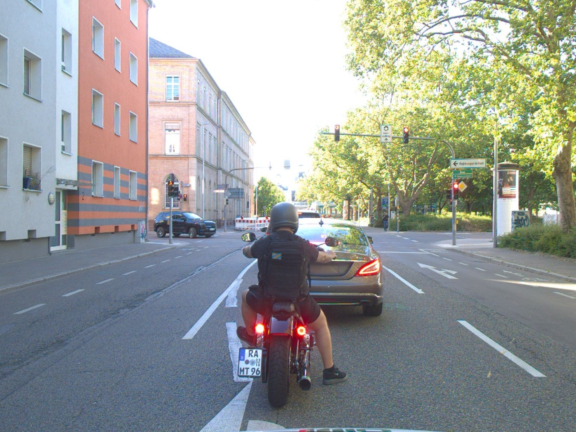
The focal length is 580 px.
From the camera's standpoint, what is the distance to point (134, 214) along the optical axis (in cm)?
2930

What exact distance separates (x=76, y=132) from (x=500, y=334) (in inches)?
732

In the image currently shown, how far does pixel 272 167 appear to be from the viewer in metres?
52.0

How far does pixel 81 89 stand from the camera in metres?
22.3

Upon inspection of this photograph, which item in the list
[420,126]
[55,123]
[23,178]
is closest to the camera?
[23,178]

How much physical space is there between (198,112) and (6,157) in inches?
1324

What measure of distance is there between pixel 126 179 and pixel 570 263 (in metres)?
19.6

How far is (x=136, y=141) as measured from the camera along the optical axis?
97.9 feet

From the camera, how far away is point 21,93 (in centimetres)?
1771

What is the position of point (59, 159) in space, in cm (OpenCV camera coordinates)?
(-789, -186, 2053)

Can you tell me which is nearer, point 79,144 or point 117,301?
point 117,301

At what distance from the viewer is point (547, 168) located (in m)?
21.2

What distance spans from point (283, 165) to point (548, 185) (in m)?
30.1

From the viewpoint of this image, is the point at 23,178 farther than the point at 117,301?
Yes

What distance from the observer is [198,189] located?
50924mm

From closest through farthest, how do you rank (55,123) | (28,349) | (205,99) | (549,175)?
(28,349) → (55,123) → (549,175) → (205,99)

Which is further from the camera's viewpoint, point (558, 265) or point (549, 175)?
point (549, 175)

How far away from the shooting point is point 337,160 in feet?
250

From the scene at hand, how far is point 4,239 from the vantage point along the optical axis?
55.4 ft

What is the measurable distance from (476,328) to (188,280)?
26.0 feet

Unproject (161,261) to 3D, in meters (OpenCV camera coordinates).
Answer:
(-4.17, 1.45, 19.49)

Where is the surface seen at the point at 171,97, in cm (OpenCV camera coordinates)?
(-1151, -1112, 5788)

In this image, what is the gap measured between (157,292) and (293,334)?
8276 mm
